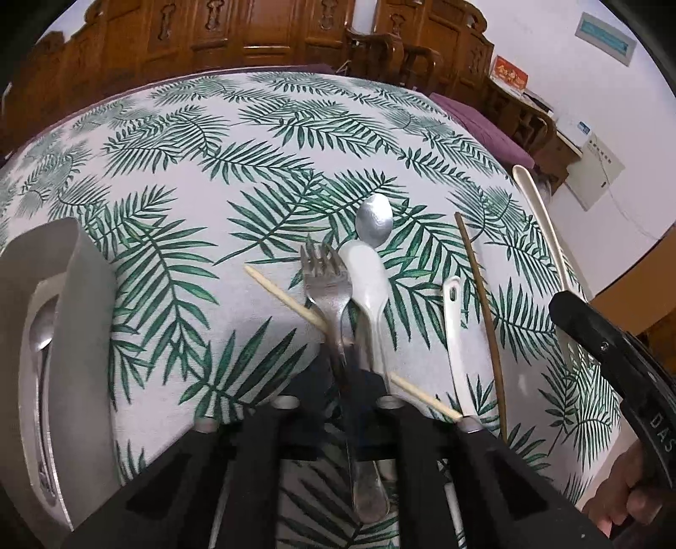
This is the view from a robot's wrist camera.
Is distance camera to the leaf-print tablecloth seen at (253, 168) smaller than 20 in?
Yes
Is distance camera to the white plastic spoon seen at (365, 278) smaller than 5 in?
No
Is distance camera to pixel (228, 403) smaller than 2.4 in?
No
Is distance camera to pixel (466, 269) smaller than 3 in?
No
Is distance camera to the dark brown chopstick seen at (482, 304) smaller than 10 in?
Yes
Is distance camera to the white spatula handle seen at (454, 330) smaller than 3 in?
No
